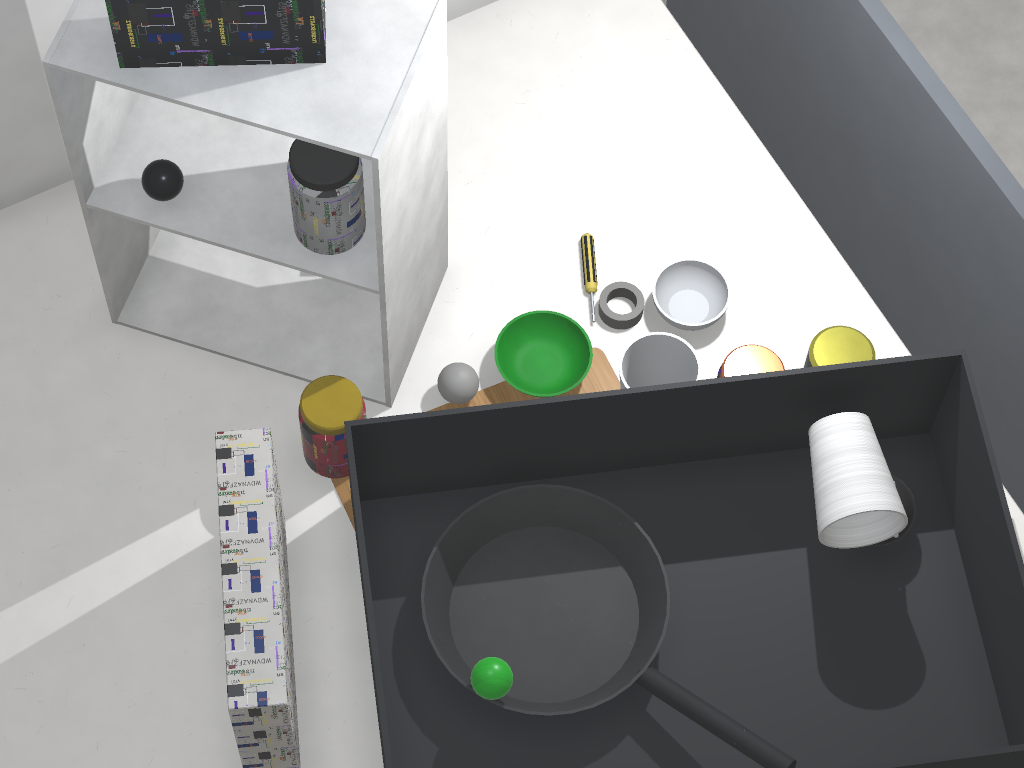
The estimated distance from the surface at x=386, y=364 to the bowl at x=691, y=294 is 0.35 meters.
Straight-line distance, the surface at x=113, y=272 to the surface at x=999, y=448: 0.97 meters.
The distance between the lens and the ball at x=458, y=383 is 2.31 meters.
